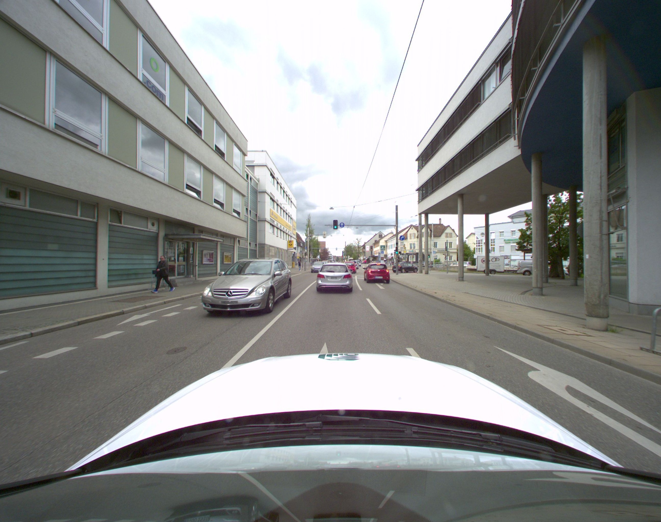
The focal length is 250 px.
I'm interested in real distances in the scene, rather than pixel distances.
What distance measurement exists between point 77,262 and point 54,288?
1.14 m

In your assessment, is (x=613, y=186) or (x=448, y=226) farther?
(x=448, y=226)

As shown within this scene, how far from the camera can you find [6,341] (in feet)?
15.7

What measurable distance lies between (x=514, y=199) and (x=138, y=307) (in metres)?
26.8

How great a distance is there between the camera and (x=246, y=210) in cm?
2708

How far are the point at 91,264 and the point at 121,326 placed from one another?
5896 mm

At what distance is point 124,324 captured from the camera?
620cm

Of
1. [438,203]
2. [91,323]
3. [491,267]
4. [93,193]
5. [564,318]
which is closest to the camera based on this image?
[91,323]

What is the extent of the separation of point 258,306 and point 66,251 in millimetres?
7653

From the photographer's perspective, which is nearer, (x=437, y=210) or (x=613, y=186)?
(x=613, y=186)

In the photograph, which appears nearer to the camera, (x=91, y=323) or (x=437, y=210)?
(x=91, y=323)

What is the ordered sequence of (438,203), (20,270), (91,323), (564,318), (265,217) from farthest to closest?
1. (265,217)
2. (438,203)
3. (20,270)
4. (564,318)
5. (91,323)

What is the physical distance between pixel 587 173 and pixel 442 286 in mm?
10396

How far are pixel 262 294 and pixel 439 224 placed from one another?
7663cm

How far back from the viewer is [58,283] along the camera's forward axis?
8582mm

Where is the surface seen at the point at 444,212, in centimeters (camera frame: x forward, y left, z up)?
(2756, -1215, 513)

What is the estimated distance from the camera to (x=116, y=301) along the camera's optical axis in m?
8.89

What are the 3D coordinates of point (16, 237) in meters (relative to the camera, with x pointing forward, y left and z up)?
(7.41, 9.55, 0.66)

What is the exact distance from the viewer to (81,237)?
9.34m

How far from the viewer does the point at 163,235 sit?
13.7 meters

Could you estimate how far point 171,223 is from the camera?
1468cm

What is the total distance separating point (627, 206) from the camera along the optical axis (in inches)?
325

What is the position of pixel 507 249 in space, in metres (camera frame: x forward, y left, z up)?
(55.00, -38.32, 2.11)
